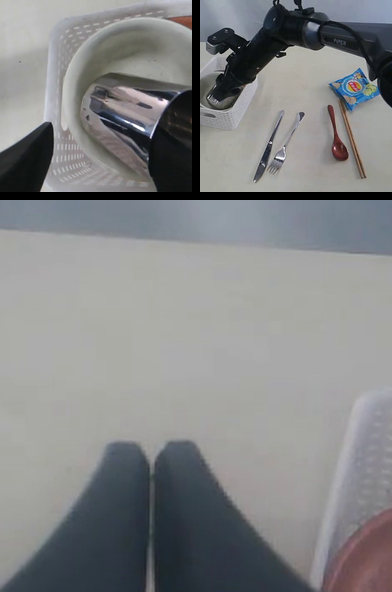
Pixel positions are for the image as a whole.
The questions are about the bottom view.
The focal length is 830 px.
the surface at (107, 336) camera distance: 21.7 inches.
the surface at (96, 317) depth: 22.2 inches.
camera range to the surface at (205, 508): 3.8 inches.
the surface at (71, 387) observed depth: 20.4 inches.
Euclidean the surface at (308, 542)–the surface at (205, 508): 14.3 inches.
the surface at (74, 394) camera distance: 20.3 inches.
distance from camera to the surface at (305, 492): 18.5 inches.
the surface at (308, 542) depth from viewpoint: 17.7 inches.
